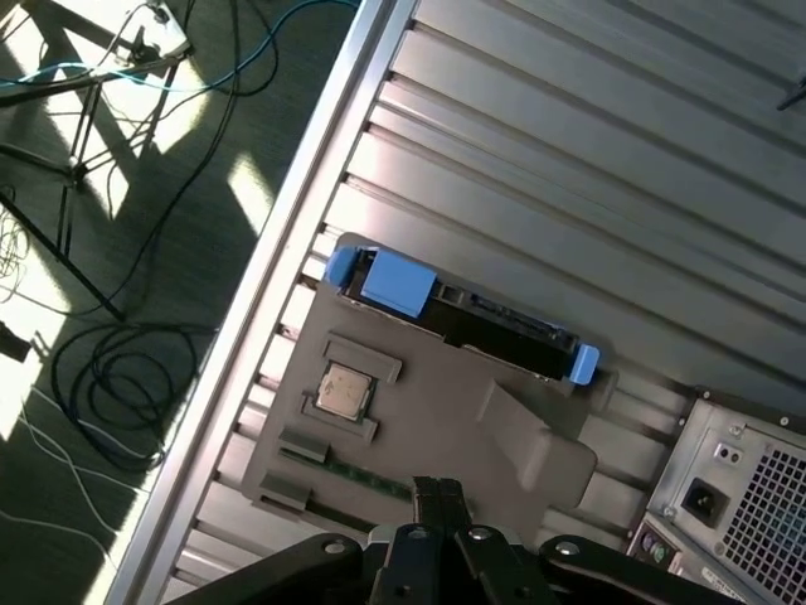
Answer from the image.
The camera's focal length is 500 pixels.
Would you mind estimating how wide the processor chip is? In centimeters, please.
3.4 cm
How far away does the processor chip sit from the point where this was shot? In centimeters, please.
35.1 cm
